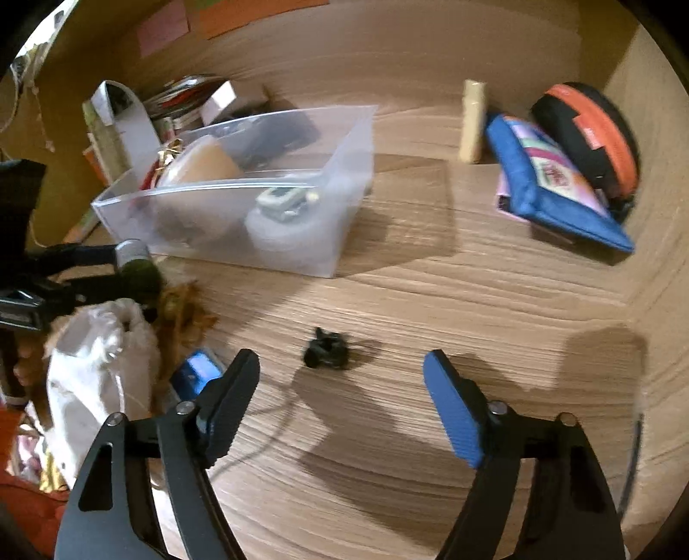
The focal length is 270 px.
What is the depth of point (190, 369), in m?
0.13
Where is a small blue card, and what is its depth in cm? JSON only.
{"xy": [196, 373], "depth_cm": 12.9}
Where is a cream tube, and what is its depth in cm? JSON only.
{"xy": [473, 121], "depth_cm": 21.9}
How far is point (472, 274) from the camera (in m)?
0.16
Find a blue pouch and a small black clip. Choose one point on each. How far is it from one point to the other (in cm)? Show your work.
Blue pouch: at (556, 181), depth ≈ 13.1 cm
Small black clip: at (325, 349), depth ≈ 12.6 cm
Difference in the image plane ≈ 19.1 cm
Depth difference = 13.1 - 12.6 = 0.5 cm
Distance = √(difference in the image plane² + depth difference²) = √(19.1² + 0.5²) = 19.1 cm
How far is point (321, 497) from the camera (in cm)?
9.1
